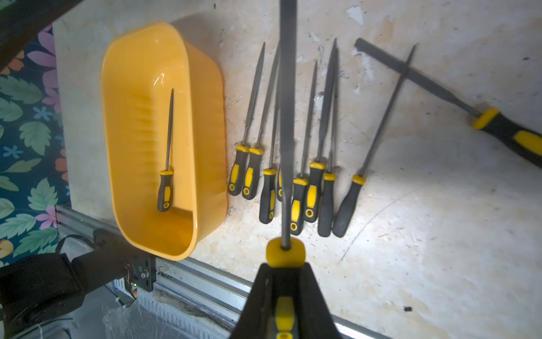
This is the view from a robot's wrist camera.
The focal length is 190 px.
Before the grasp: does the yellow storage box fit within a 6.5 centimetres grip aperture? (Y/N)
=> N
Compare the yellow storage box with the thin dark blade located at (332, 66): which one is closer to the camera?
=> the thin dark blade
